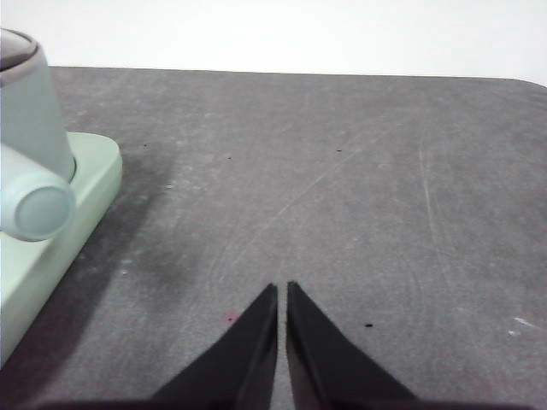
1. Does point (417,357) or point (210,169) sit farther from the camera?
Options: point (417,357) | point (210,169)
point (210,169)
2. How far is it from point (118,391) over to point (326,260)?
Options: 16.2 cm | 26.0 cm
16.2 cm
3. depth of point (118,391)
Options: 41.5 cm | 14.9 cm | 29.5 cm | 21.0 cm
21.0 cm
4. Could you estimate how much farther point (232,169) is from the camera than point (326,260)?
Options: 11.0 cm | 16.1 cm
11.0 cm
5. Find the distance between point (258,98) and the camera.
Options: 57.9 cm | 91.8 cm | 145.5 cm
57.9 cm
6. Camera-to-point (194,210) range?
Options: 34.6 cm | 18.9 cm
34.6 cm
